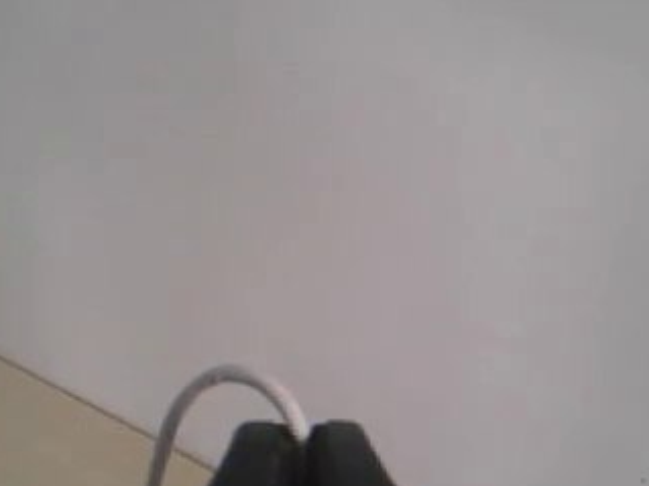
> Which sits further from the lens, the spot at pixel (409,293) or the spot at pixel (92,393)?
The spot at pixel (92,393)
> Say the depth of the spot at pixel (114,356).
0.830 m
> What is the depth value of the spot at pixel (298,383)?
0.714 m
